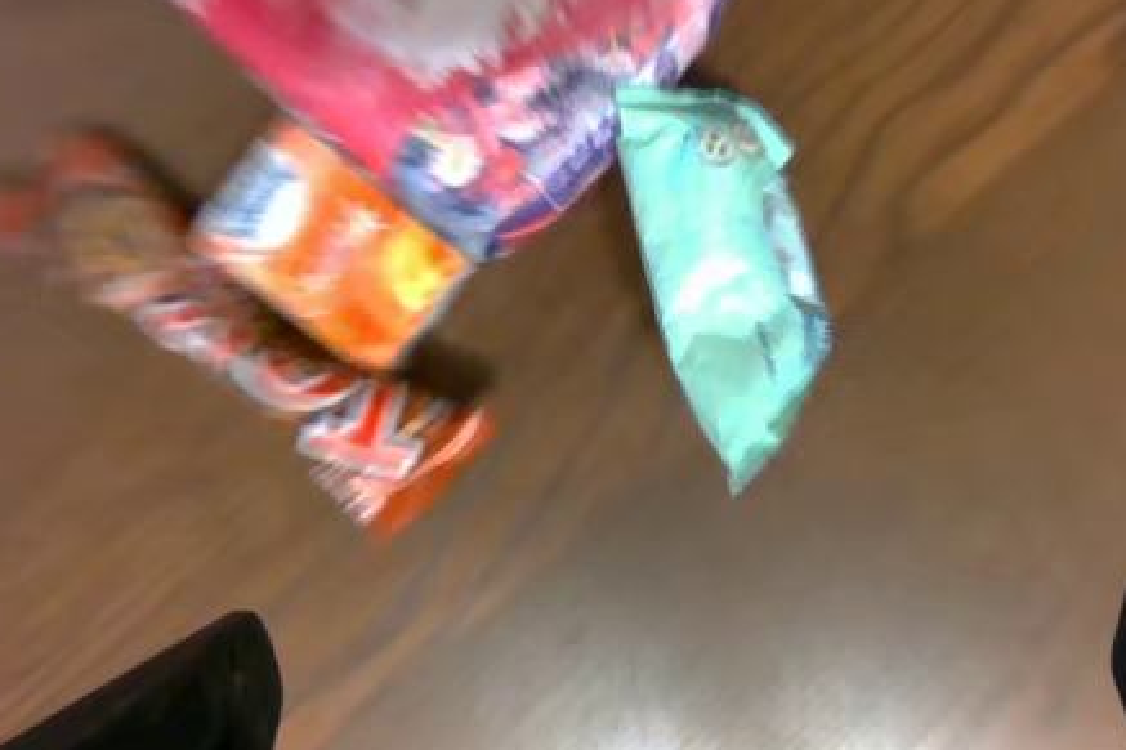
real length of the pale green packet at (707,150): 12.2 centimeters
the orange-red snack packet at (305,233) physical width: 5.2 centimeters
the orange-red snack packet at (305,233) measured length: 8.7 centimeters
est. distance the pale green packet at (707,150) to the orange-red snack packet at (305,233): 13.7 centimeters
